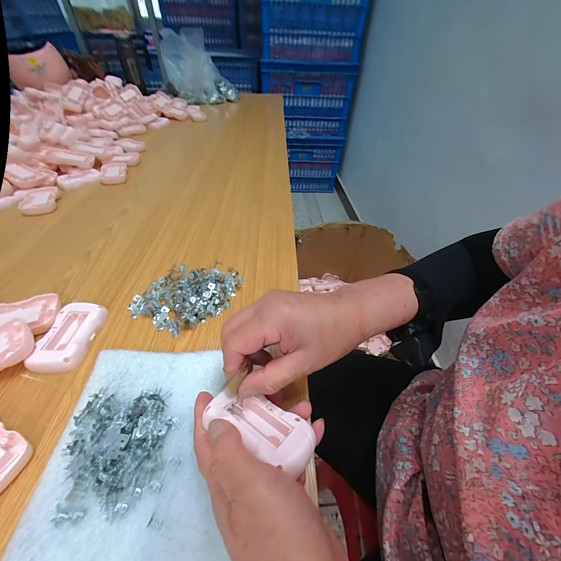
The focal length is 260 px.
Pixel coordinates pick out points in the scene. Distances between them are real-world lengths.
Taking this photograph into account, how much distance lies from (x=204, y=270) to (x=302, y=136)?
166.4 centimetres

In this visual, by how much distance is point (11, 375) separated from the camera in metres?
0.28

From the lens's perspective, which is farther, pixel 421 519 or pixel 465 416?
pixel 421 519

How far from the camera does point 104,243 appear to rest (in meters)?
0.45

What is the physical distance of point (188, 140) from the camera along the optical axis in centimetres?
98.2

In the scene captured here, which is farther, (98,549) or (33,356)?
(33,356)

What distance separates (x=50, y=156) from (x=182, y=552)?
0.77 m

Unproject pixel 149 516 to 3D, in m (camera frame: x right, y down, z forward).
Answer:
(-0.098, 0.177, 0.192)

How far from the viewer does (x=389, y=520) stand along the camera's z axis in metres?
0.25

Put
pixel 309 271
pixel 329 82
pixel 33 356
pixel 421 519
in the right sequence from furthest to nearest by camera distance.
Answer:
pixel 329 82
pixel 309 271
pixel 33 356
pixel 421 519

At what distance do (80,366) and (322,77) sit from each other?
1638 millimetres

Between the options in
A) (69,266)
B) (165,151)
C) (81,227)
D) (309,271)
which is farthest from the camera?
(309,271)

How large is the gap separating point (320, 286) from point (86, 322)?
92.6cm

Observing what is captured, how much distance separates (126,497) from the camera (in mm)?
197

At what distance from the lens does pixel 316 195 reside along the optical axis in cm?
211.6

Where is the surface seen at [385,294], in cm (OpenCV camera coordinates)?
(10.1, 1.4, 24.7)

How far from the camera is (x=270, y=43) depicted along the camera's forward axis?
123.2cm

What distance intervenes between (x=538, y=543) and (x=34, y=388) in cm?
42.8

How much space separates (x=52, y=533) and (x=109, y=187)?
60.3 cm

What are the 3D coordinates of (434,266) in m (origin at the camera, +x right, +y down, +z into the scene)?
(0.198, -0.017, 0.329)

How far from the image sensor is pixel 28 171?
21.72 inches

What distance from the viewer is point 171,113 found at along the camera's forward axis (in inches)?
38.63
